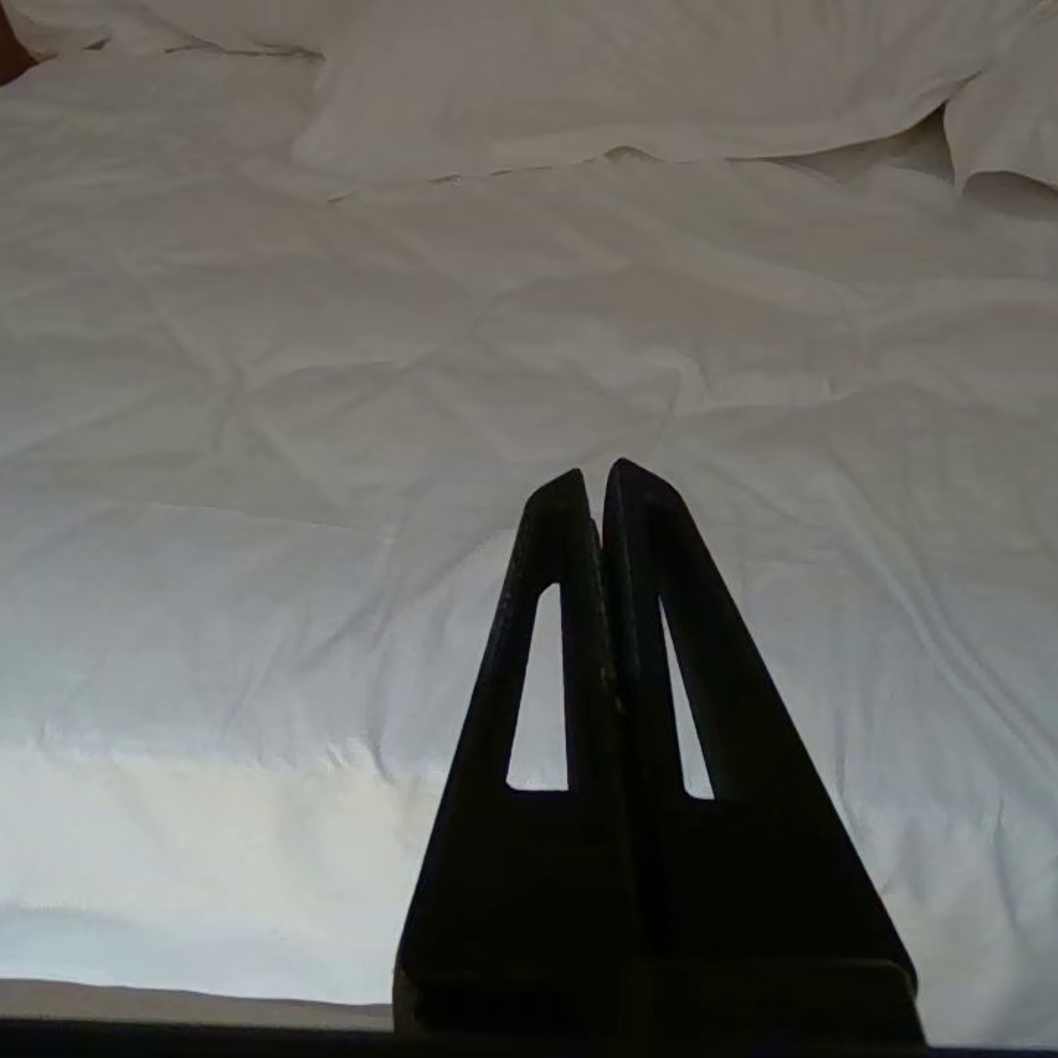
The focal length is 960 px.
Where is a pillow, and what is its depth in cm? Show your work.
Location: (475, 85)
Edge pixels: (319, 90), (952, 90)
Span in pixels = 952 - 319 = 633 px
True span ≈ 59.8 cm
Distance = focal length · true span / span in pixels = 960 · 59.8 / 633 = 90.7 cm
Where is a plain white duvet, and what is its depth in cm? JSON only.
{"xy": [58, 475], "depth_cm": 61.4}
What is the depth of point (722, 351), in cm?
70.0
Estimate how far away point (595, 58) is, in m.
0.899
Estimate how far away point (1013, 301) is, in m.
0.737
